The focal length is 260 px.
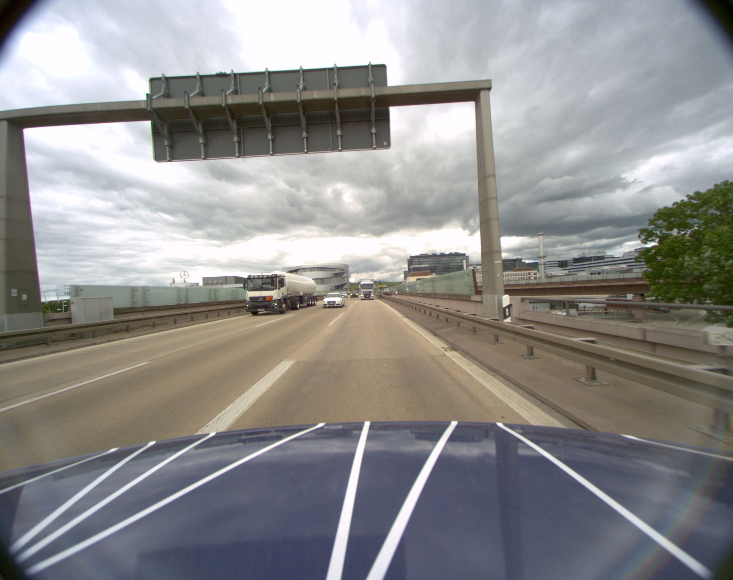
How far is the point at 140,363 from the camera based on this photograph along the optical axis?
6.59m

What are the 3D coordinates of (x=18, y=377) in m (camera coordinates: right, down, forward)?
(-7.79, 1.88, 5.74)

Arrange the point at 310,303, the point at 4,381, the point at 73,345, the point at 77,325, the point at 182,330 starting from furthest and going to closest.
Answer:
the point at 310,303 → the point at 182,330 → the point at 77,325 → the point at 73,345 → the point at 4,381

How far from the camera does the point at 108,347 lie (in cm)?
877

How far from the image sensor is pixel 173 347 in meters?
8.42

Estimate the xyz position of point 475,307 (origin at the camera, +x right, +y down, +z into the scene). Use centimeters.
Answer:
(406, 55, 971)

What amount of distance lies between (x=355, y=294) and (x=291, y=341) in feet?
193

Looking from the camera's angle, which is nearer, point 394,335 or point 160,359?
point 160,359

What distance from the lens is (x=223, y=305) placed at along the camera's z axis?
65.3 ft

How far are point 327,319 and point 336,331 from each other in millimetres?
4504

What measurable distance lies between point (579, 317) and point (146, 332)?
295ft

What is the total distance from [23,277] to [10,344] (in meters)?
2.56

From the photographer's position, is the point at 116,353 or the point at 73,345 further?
the point at 73,345

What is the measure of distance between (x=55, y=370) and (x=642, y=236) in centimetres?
4288

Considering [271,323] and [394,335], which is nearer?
[394,335]

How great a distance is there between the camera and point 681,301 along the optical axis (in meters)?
22.5

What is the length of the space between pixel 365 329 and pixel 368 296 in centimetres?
3599

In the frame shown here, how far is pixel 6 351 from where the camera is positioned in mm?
7753

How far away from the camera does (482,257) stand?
837 cm

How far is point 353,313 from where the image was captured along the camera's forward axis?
18.0 m

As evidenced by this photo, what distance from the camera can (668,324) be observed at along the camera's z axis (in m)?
53.0

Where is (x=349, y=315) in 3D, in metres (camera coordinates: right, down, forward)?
(-1.19, 1.50, 16.98)

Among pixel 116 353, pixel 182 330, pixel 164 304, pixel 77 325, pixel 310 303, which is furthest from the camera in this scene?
pixel 310 303
